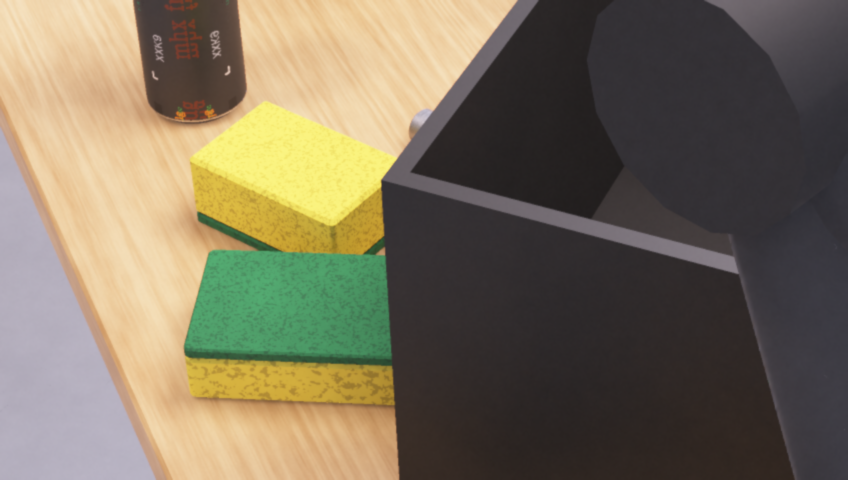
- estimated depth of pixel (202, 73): 108.4 centimetres
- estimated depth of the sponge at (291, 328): 93.8 centimetres
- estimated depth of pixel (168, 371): 96.4 centimetres
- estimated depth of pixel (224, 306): 95.1 centimetres
